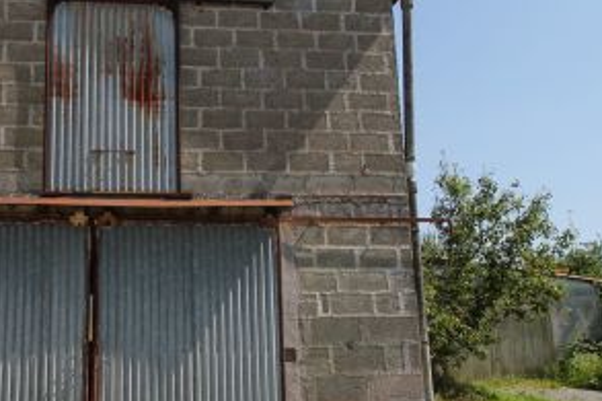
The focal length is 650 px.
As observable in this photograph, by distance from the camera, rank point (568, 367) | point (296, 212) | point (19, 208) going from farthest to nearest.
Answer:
point (568, 367)
point (296, 212)
point (19, 208)

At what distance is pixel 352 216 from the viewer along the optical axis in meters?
7.56

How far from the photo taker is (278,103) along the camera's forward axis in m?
7.60

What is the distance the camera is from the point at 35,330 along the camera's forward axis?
6148mm

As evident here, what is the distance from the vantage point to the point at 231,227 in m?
7.10

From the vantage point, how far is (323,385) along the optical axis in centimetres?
708

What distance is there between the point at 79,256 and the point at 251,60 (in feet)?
9.85

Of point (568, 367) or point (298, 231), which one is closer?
point (298, 231)

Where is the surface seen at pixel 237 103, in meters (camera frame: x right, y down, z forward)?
(-0.75, -1.09, 7.44)

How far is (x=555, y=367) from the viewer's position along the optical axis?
20488 millimetres

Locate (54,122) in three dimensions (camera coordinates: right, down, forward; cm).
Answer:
(-265, -86, 667)

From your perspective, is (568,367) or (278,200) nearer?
(278,200)

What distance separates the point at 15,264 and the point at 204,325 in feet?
6.82

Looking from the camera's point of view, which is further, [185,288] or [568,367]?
[568,367]

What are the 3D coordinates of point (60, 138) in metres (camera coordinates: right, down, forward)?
(-2.58, -0.68, 6.66)

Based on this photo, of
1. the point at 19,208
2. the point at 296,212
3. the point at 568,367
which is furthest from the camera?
the point at 568,367

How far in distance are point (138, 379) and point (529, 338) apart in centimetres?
1673

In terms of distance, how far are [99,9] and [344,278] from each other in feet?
13.4

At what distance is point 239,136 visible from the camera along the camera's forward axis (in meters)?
7.35

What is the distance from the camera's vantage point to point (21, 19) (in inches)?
266

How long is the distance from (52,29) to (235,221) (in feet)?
9.61

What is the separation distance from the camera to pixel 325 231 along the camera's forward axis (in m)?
7.44

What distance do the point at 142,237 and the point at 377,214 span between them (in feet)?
8.69
